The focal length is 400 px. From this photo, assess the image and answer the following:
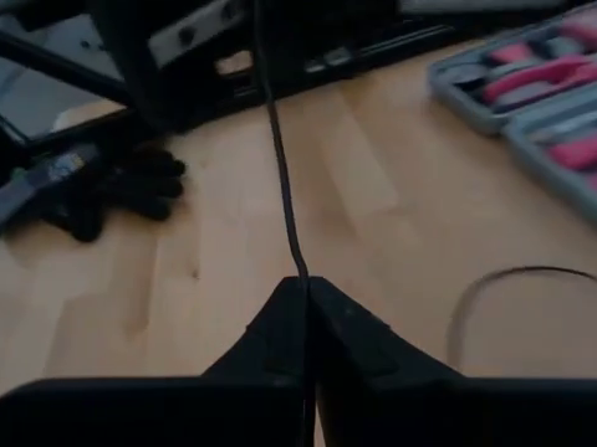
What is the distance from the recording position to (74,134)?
49.8 cm

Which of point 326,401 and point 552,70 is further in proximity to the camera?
point 552,70

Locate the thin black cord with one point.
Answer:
(281,162)

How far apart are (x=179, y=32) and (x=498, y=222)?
0.833 feet

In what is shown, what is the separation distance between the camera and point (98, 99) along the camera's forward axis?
61.0cm

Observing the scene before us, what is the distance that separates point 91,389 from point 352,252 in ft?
0.925

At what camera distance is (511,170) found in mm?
332

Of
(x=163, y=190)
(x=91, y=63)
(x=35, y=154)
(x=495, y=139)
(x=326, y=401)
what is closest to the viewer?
(x=326, y=401)

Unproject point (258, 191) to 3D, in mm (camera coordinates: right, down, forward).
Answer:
(-39, -30, 382)

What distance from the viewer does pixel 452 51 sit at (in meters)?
0.476

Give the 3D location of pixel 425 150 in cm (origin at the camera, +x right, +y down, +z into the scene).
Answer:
(11.3, -6.5, 37.1)

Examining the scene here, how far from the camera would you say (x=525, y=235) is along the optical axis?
0.946 feet

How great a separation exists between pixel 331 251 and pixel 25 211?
1.098ft

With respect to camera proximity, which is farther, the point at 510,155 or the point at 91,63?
the point at 91,63

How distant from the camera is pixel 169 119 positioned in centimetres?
14.7

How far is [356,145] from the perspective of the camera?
39.8cm

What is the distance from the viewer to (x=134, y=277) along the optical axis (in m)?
0.340

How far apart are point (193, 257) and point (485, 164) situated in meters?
0.255
